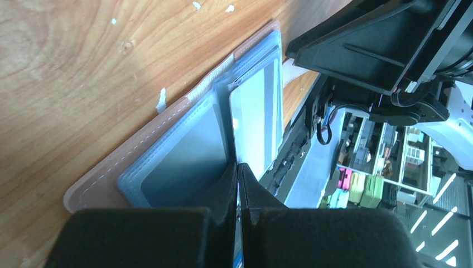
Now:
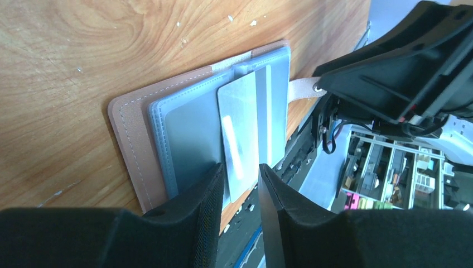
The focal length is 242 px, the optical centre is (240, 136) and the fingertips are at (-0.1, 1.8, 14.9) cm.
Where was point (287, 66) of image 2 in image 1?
[277, 58]
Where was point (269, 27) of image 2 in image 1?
[252, 11]
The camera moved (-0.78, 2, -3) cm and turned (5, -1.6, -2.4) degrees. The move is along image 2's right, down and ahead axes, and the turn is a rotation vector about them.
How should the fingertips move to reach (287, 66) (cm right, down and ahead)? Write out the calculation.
In image 1: (277, 58)
Lens distortion: small
Corrected for the turn = (277, 58) rotated by (-5, 1.6, 2.4) degrees = (286, 82)
Shift in y = 82 - 66 = 16 px
Pixels from centre = 82 - 136 = -54 px
Depth = (focal length × move down - pixels from centre × move ahead) / shift = (242 × 2 - (-54) × (-3)) / 16 = (484 - 162) / 16 = 322 / 16 = 20.1 cm
Right of the camera = (x - centre x) × depth / focal length = (287 - 240) × 20.1 / 242 = 3.9 cm
Down from the camera = (y - centre y) × depth / focal length = (66 - 136) × 20.1 / 242 = -5.8 cm
Offset = (right, down, depth) - fingertips = (3.9, -5.8, 20.1) - (-0.1, 1.8, 14.9) = (4.0, -7.6, 5.2) cm
Between the fingers? no
